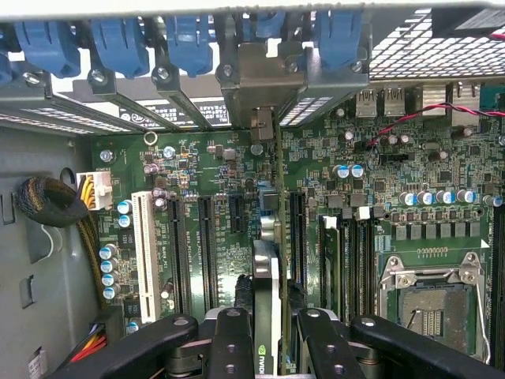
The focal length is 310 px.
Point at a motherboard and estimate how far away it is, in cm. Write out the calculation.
Position in the image: (390, 220)
Edges: (115, 206), (494, 237)
Apparent span = √((494 - 115)² + (237 - 206)²) = 380 px
True span ≈ 26.3 cm
Distance = focal length × true span / apparent span = 310 × 26.3 / 380 = 21.5 cm
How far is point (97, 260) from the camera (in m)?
0.209
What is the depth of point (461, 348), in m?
0.223
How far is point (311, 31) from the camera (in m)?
0.091
